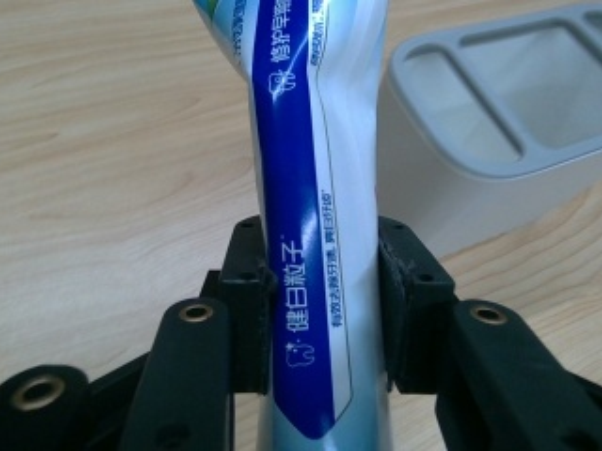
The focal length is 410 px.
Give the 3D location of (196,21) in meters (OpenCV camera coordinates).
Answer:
(-0.086, -0.167, 0.328)

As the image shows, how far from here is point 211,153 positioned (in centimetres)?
27.3

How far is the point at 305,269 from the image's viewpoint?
0.08 metres

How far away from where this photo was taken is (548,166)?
16.3 cm

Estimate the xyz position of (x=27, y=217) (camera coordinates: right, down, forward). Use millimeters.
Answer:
(-162, -5, 232)

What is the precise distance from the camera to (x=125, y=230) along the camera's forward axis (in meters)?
0.24

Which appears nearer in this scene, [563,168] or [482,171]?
[482,171]

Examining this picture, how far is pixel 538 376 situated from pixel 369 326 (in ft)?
0.11

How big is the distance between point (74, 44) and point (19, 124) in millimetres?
82

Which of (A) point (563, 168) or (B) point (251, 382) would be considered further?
(A) point (563, 168)

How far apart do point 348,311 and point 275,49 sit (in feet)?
0.18

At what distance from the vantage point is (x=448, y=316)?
76 mm

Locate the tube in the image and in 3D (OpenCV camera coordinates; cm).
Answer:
[307,217], at (0.1, -0.2, 8.3)

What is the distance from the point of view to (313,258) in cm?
8.2

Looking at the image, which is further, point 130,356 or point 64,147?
point 64,147

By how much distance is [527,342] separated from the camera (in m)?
0.07

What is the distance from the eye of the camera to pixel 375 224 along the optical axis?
9.1cm

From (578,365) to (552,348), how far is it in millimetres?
17
